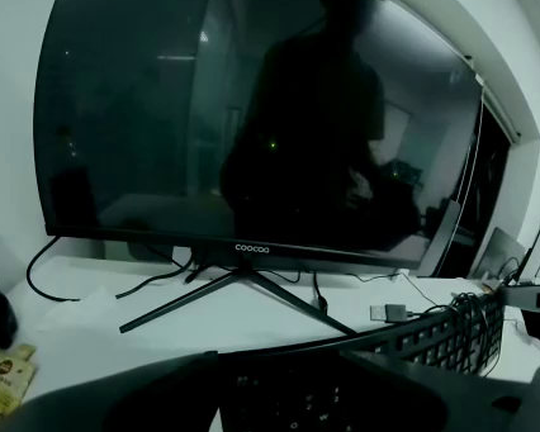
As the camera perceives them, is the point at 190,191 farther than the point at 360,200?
No

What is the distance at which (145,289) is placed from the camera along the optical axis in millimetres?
268

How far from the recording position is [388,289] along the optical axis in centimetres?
39.0

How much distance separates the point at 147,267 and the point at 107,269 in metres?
0.08

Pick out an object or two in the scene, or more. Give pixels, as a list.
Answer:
- keyboard (285, 426)

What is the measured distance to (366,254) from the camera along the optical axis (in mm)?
264

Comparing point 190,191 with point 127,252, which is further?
point 127,252

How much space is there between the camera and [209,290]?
287 millimetres

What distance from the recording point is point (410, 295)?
0.37 m

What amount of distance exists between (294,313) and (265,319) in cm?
5.1

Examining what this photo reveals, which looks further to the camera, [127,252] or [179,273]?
[127,252]

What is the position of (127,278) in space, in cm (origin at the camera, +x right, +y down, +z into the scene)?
(-25.5, 9.9, 28.4)

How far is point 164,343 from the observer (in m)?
0.18

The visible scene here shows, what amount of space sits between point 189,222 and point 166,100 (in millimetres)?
133

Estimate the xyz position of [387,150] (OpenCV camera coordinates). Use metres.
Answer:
(0.142, -0.087, 0.215)

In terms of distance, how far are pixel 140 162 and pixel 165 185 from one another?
38 mm

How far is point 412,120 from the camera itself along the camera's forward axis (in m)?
0.20

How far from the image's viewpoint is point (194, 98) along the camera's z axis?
0.18 metres
